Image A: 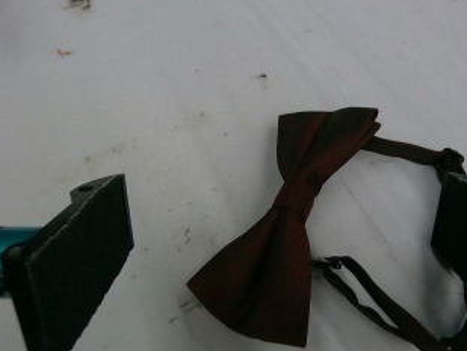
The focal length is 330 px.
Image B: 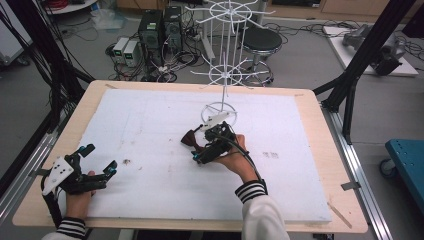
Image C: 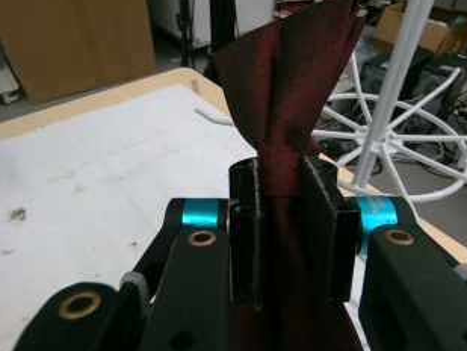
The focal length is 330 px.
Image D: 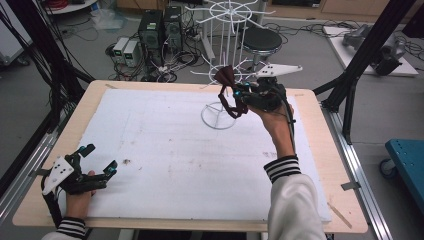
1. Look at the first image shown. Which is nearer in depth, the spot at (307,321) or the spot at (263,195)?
The spot at (307,321)
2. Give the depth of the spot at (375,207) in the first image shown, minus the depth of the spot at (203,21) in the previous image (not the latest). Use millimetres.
-1771 millimeters
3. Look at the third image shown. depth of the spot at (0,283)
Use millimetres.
343 millimeters
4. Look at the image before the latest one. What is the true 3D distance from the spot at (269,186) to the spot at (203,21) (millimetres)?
2057 millimeters
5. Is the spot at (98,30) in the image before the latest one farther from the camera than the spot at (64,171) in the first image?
Yes
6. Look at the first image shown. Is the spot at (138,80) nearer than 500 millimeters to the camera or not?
Yes
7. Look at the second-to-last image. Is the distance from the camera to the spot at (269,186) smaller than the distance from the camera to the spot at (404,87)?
Yes
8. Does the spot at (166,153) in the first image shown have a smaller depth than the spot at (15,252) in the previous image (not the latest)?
Yes
